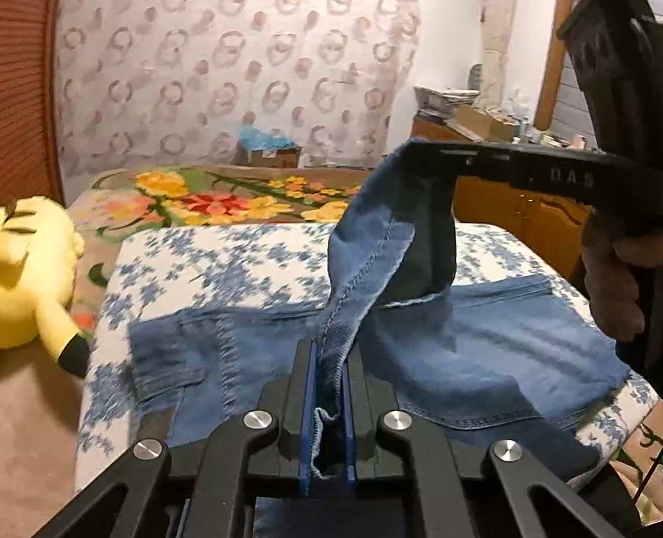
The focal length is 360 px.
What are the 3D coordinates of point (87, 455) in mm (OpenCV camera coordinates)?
(-174, 135, 188)

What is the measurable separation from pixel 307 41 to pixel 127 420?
2085mm

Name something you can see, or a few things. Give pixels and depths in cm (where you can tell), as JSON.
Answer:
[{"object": "yellow plush", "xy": [15, 274]}, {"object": "jeans", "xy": [483, 338], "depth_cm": 35.2}]

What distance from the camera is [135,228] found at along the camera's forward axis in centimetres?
85.8

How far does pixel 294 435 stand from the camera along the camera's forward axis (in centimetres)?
7.5

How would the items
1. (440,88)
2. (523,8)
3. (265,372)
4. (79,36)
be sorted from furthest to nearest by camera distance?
(440,88) > (523,8) > (79,36) > (265,372)

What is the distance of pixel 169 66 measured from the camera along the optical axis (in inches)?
61.42

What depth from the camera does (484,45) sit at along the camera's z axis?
70.64 inches

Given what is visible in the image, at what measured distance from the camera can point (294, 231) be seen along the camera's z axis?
1.638 feet

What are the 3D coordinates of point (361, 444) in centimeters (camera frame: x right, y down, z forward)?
(0.7, 3.9, 7.3)

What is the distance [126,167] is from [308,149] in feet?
3.603

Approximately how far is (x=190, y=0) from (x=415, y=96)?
59.80 inches

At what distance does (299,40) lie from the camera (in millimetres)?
1738

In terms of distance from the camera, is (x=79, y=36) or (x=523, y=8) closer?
(x=79, y=36)

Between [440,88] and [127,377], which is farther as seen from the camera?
[440,88]

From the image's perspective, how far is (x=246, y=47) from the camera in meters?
1.664

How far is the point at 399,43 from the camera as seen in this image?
188.8 centimetres

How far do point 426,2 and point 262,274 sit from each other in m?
2.276
